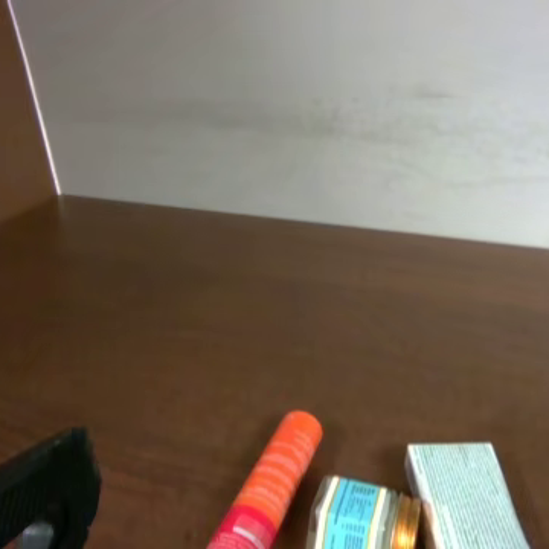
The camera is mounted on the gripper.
The jar, compared to the orange tube, appears on the right side in the image.
The vertical direction in the image that takes the gripper toward the orange tube is down.
